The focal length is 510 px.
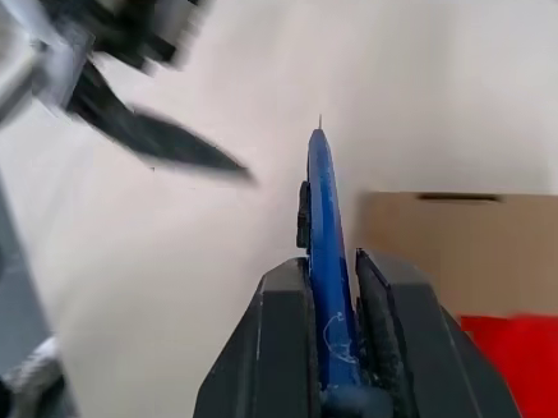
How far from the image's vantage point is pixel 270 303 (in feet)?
0.23

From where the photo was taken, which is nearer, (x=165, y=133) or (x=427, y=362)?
(x=427, y=362)

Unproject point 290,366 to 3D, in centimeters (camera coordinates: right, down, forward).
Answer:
(0.1, 1.9, 6.2)

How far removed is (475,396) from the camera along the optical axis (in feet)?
0.19

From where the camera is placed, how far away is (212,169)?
196 mm

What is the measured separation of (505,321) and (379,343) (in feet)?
0.41

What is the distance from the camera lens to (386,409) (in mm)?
60

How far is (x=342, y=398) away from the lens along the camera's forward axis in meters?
0.06

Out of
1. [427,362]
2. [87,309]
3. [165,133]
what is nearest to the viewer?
[427,362]

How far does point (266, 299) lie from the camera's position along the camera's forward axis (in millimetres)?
71

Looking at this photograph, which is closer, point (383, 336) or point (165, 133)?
point (383, 336)

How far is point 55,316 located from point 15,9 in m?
0.22

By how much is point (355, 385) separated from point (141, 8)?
0.543ft

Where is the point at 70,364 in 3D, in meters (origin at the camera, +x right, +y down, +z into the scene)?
(-0.126, 0.095, 0.308)

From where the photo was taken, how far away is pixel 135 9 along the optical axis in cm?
18.5

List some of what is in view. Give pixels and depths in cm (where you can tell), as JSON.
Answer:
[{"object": "cutter", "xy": [326, 215], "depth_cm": 9.5}, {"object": "box", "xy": [484, 255]}]

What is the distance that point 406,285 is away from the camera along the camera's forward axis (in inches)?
2.86
